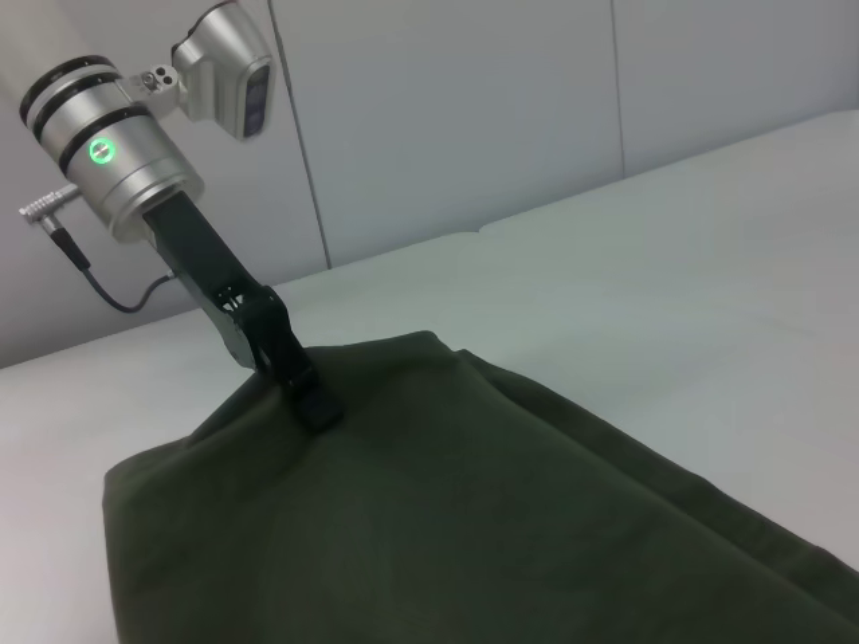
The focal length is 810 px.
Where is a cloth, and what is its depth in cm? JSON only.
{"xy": [470, 509], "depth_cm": 38.5}
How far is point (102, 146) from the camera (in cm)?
39.9
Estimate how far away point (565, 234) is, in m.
0.794
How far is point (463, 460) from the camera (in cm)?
42.1
